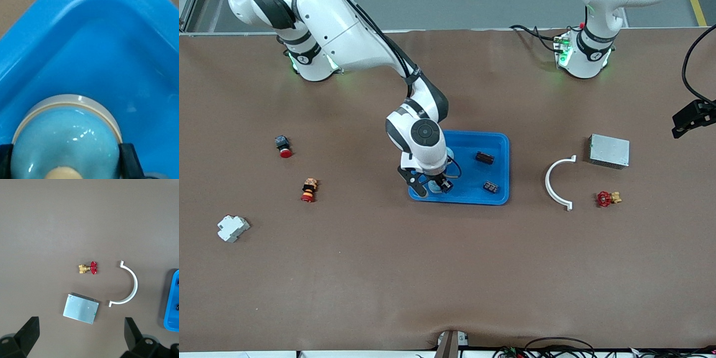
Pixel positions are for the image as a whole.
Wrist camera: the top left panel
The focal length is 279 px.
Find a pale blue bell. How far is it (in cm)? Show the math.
Position in the image: (64, 157)
Endpoints: (12, 156), (118, 160)
Span in the image = √((118 − 12)² + (160 − 156)²) = 106 px
Physical span ≈ 5.3 cm
Depth = focal length × physical span ÷ span in the image = 279 × 5.3 ÷ 106 = 14.0 cm
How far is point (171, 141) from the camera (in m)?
0.17
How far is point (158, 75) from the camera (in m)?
0.16
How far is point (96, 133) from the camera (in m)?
0.14
